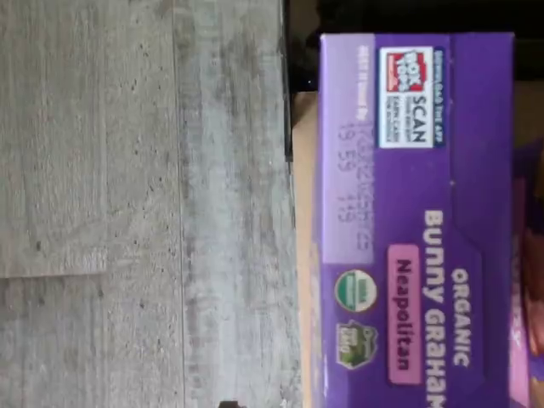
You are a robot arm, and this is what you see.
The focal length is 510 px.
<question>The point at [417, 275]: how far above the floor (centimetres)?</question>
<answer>27.7</answer>
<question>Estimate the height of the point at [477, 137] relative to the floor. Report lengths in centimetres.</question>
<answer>27.6</answer>
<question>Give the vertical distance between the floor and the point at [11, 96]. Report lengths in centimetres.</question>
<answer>0.0</answer>
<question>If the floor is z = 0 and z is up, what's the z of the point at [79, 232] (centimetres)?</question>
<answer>0.0</answer>
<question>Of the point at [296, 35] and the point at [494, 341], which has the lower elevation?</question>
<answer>point at [296, 35]</answer>
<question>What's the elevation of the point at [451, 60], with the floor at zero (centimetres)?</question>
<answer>27.7</answer>
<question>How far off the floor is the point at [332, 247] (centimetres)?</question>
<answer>27.5</answer>
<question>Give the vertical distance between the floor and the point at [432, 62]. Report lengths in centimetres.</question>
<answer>27.7</answer>
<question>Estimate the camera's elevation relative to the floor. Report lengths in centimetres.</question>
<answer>39.8</answer>
